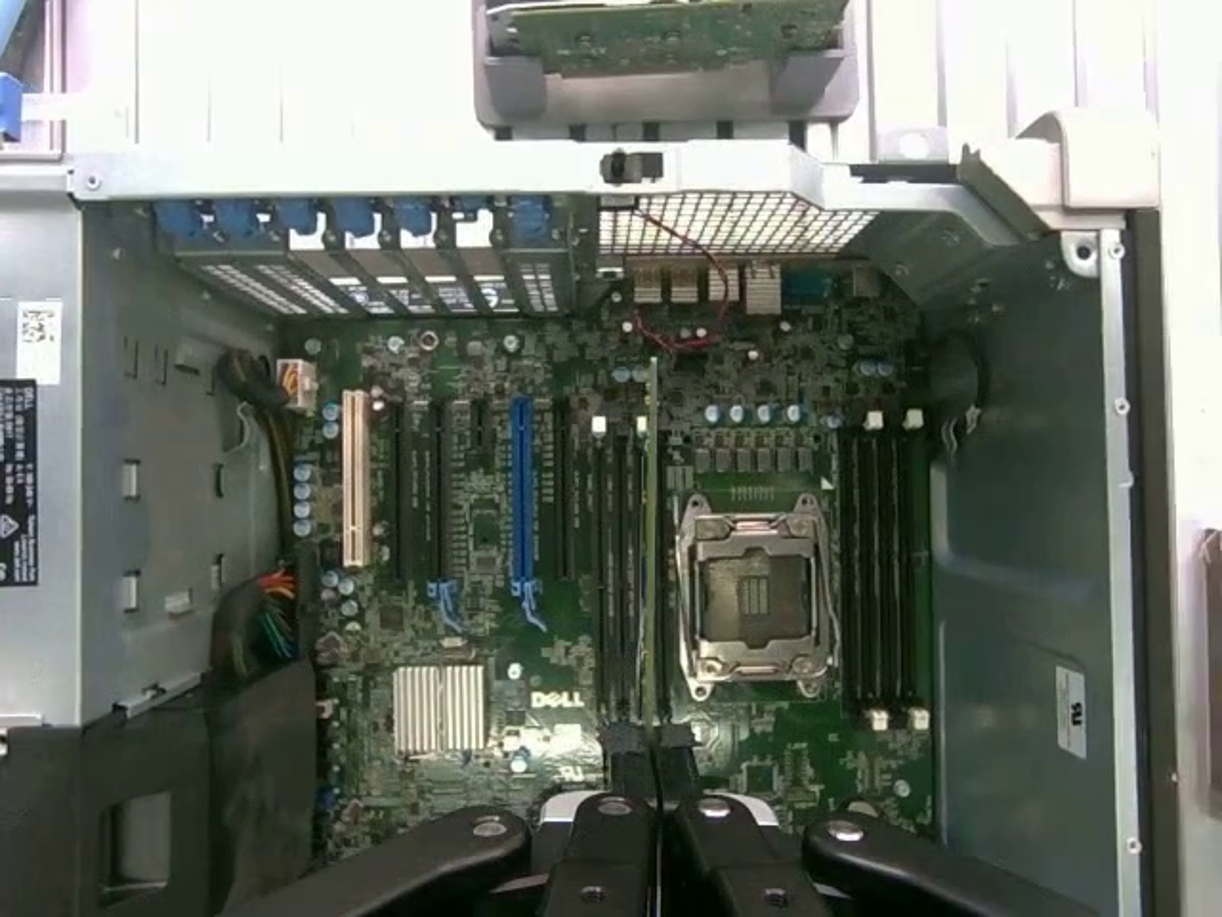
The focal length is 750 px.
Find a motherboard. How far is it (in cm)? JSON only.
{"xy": [583, 526], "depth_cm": 38.1}
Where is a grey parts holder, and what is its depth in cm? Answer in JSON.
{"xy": [804, 86], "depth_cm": 39.1}
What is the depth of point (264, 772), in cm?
29.8
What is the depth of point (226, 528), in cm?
32.6
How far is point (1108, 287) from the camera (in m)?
0.238
